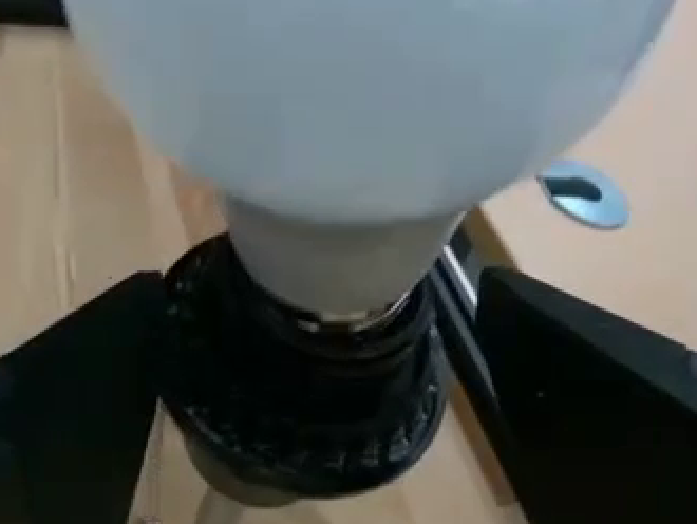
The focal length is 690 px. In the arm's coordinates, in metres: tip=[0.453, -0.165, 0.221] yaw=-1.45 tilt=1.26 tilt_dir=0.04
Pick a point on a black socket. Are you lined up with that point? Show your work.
Black socket: pixel (303, 377)
Spot straight below the gripper: below the image
Gap right in the image ≈ -0.006 m
Gap up in the image ≈ -0.013 m (measured parallel to the ground, though from here the point appears above the landing spot)
Image right, in the arm's axes = (cos(yaw), sin(yaw)) = (cos(-1.45), sin(-1.45)) = (0.121, -0.993)
Image up, in the arm's axes = (-sin(yaw), cos(yaw)) = (0.993, 0.121)
Move = gap right × image right + gap up × image up = -0.006 × (0.121, -0.993) + (-0.013) × (0.993, 0.121) = (-0.014, 0.004) m
New position = tip + move = (0.453, -0.165) + (-0.014, 0.004) = (0.439, -0.161) m
Length of the move = √((-0.014)² + 0.004²) = 0.015 m
Lined up (within 0.02 m)? 0.015 < 0.02, so yes
